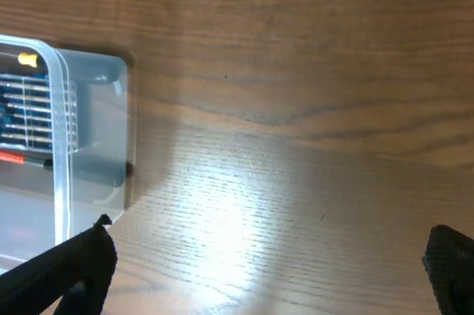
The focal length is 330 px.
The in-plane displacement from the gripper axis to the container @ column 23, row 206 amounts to 0.27 m to the left and 0.15 m down.
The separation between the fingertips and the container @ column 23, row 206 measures 0.38 m.
